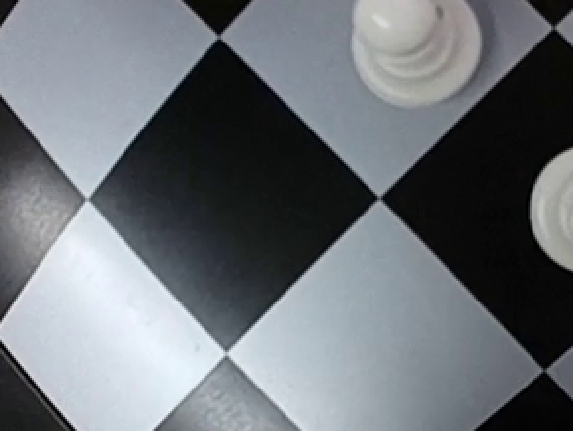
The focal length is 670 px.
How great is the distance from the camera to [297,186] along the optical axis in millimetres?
90

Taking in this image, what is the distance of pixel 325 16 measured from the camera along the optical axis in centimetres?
8.7

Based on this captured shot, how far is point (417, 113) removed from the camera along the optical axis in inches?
3.31

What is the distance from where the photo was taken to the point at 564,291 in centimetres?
8.0

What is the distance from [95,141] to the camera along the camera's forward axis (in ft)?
0.325

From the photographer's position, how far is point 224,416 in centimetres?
9.7

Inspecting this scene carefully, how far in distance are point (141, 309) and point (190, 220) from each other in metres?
0.016

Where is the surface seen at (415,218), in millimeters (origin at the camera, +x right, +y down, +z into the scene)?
(17, 0, 85)

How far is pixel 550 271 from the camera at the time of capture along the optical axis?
8.1cm

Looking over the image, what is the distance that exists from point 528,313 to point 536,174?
18mm

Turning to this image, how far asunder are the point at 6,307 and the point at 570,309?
0.088 metres

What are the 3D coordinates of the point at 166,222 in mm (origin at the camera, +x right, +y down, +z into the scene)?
(-17, 1, 96)

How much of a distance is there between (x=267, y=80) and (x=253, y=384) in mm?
43

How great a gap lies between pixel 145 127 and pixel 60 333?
3.6cm

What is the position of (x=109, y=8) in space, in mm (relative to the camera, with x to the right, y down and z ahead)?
(-27, -31, 96)

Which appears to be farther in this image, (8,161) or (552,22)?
(8,161)

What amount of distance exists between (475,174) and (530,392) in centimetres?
3.0

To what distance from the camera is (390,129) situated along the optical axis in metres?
0.085

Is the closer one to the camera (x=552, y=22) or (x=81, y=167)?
(x=552, y=22)

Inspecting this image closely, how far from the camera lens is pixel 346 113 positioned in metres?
0.087
